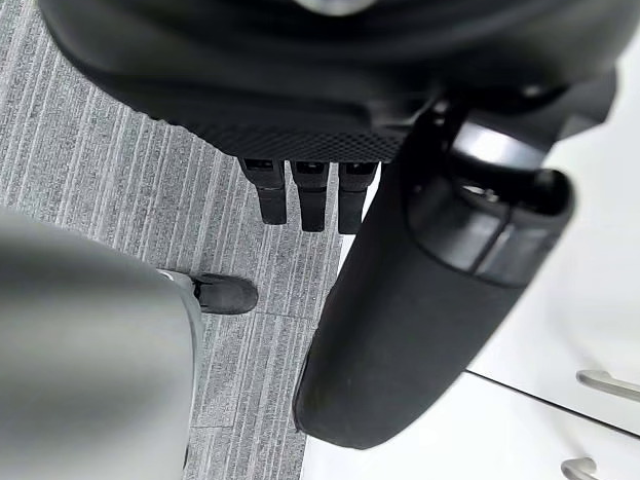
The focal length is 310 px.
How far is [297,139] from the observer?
2.99 inches

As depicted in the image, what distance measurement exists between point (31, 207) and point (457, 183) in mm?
622

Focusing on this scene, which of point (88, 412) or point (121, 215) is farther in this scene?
point (121, 215)

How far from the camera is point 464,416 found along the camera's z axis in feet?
0.921

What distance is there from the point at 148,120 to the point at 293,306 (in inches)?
15.93

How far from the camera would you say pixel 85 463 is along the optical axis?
106 mm

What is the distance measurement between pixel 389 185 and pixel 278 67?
0.074 ft

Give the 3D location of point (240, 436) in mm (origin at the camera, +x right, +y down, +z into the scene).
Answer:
(-143, 356, 545)

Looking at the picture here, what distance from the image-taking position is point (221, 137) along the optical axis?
0.259 feet

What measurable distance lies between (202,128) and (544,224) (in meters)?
0.068

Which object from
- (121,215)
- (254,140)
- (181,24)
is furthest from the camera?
(121,215)

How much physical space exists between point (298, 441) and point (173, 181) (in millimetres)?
533

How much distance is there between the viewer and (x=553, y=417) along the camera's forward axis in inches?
8.35

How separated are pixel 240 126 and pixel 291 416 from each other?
631mm

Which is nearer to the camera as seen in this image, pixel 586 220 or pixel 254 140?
pixel 254 140

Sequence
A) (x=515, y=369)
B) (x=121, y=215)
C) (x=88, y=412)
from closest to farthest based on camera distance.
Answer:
(x=88, y=412) → (x=515, y=369) → (x=121, y=215)

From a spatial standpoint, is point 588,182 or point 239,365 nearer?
point 588,182

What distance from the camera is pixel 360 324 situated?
49 millimetres

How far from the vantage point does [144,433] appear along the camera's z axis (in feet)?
0.427

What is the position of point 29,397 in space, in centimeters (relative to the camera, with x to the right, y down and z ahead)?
(-9.6, 5.2, 10.1)

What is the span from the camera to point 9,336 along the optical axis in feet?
0.347

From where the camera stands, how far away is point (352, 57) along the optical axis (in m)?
0.042

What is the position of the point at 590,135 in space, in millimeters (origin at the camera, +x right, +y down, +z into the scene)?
(215, -83, 236)
